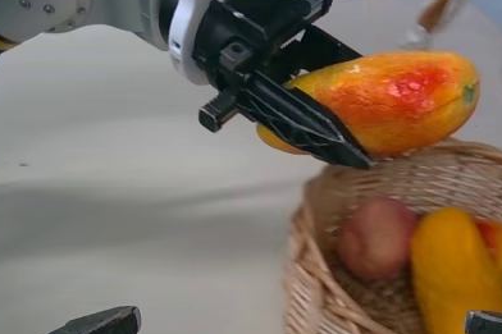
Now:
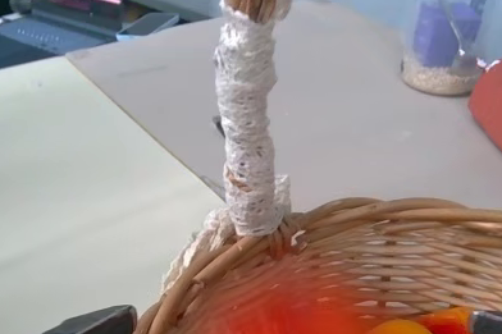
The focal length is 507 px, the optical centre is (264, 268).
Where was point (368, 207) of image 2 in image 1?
[454, 143]
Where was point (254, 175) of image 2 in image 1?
hidden
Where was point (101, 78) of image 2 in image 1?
hidden
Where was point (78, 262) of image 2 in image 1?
[248, 152]
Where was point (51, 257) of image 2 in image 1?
[230, 144]
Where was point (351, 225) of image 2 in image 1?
[441, 152]
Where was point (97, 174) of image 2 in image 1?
hidden
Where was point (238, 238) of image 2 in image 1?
hidden
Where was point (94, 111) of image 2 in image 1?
hidden
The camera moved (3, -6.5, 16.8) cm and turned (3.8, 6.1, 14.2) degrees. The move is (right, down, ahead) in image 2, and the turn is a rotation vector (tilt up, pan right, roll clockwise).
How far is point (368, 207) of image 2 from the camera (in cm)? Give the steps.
Match in image 1: (454, 143)
Lens distortion: small
Corrected for the turn = (454, 143) rotated by (-3.8, -6.1, -14.2) degrees = (362, 147)
Disparity in y = 147 - 207 = -60 px
Pixels from centre = 147 - 268 = -121 px
Depth = (focal length * move down - pixels from centre * move ahead) / disparity = (507 * (-6.5) - (-121) * 16.8) / (-60) = (-3295.5 - (-2032.8)) / (-60) = -1262.7 / (-60) = 21.0 cm
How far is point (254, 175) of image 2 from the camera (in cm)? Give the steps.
Match in image 1: hidden, so can't triangulate
Estimated depth ~ 17.2 cm
